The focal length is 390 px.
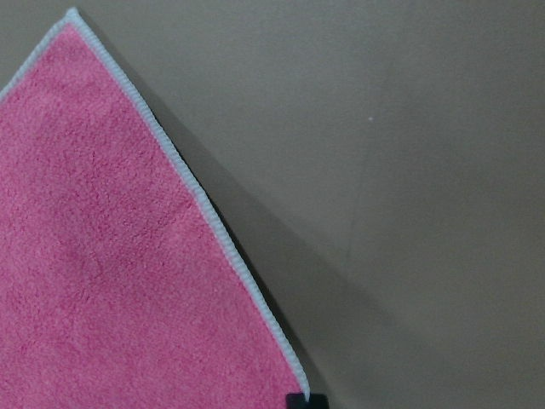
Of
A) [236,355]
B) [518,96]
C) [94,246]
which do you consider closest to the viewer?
[518,96]

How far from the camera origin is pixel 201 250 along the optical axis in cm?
19.1

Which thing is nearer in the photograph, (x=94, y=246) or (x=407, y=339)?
(x=407, y=339)

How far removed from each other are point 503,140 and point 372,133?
0.052 m

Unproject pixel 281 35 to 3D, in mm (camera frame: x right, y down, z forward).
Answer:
(4, -77, 181)

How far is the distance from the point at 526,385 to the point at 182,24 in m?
0.225

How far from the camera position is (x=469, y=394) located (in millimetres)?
170

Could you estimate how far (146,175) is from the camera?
19.8 cm

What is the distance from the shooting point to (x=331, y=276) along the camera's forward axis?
18.2cm

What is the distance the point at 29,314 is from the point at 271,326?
14.0 cm

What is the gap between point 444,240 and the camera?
0.168m

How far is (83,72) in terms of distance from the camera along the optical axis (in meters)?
0.208

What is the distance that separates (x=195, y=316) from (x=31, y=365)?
0.349 ft

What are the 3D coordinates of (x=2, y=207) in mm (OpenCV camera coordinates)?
(-151, 3, 220)

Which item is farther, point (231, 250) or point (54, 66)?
point (54, 66)

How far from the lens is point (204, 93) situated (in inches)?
7.58

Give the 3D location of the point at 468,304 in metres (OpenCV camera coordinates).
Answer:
(0.084, 0.043, 0.168)

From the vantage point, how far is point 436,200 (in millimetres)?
168

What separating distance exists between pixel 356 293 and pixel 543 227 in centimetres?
8.1

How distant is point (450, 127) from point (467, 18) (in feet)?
0.145

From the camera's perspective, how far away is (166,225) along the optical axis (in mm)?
195

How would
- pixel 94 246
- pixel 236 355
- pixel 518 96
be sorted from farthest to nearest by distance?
pixel 94 246, pixel 236 355, pixel 518 96
